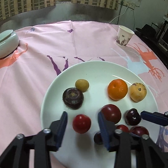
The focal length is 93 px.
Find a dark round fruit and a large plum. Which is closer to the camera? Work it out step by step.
Dark round fruit: pixel (72, 96), depth ≈ 17.2 cm
Large plum: pixel (111, 113), depth ≈ 14.7 cm
Comparison: 14.7 < 17.2
Closer to the camera: large plum
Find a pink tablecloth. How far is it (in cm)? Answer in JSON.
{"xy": [21, 78], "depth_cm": 20.9}
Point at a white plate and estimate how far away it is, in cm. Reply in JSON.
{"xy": [51, 98], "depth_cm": 16.6}
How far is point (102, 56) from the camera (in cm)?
29.1
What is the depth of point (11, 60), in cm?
24.5
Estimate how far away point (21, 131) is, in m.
0.146
